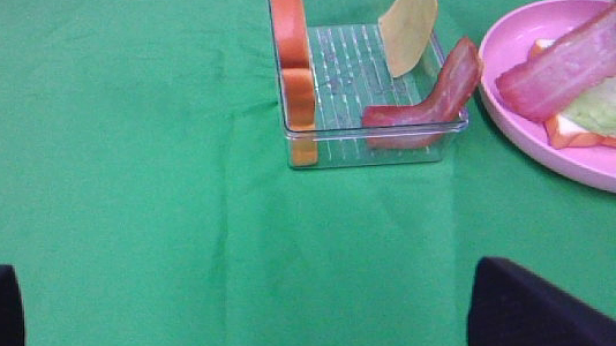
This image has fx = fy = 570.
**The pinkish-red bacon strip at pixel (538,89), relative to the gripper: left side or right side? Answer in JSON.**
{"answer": "right"}

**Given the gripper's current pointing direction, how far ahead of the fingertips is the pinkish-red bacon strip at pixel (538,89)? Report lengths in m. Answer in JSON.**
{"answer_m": 0.339}

